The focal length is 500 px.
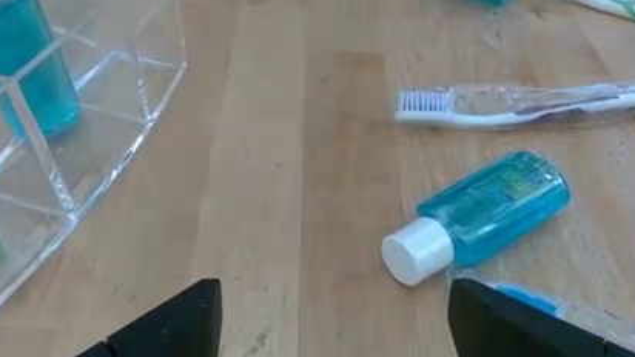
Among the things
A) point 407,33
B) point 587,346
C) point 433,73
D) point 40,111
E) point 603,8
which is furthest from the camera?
point 603,8

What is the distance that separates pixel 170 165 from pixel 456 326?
0.18 metres

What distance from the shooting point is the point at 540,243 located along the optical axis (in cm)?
22.8

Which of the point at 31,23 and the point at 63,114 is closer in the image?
the point at 31,23

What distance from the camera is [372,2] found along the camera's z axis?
1.178 feet

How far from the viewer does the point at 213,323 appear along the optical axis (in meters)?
0.09

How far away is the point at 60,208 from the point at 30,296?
44 millimetres

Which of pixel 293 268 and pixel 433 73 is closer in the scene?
pixel 293 268

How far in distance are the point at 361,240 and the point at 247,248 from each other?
51mm

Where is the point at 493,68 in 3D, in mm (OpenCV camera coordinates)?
(107, -67, 315)

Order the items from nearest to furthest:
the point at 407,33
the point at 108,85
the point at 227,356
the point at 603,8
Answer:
the point at 227,356, the point at 108,85, the point at 407,33, the point at 603,8

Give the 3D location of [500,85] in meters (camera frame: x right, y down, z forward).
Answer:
(0.107, -0.054, 0.304)

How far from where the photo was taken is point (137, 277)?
7.96 inches

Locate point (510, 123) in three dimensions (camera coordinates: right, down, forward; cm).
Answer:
(10.4, -2.9, 27.8)

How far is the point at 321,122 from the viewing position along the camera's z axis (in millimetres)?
273

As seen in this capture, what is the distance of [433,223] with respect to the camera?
0.21 m

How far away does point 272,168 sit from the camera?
248 millimetres

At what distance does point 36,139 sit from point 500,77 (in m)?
0.25

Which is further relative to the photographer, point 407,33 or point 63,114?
point 407,33

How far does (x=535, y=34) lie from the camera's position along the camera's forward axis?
1.126 feet

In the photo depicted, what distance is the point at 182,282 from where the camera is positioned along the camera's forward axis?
0.663 ft

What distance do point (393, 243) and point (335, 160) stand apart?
6.7cm

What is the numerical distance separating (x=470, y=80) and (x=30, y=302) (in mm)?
260
